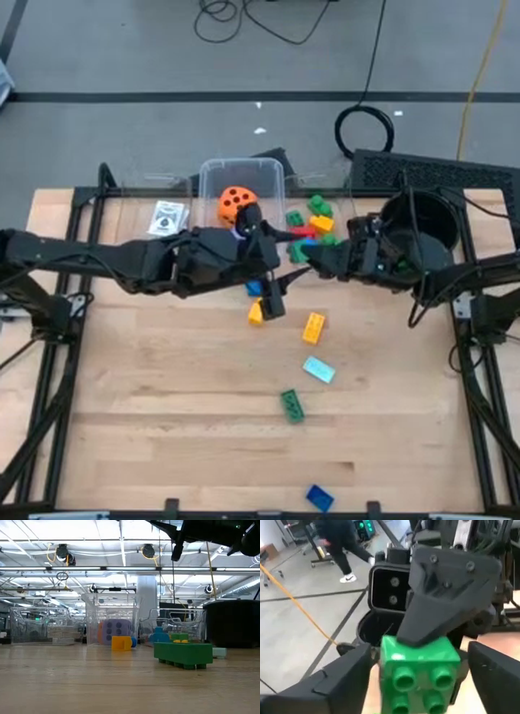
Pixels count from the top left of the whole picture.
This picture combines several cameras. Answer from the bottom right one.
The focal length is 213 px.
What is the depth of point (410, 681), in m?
0.088
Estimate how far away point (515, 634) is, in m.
0.516
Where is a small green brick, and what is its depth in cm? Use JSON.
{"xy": [420, 671], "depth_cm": 9.0}
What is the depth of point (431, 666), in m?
0.089
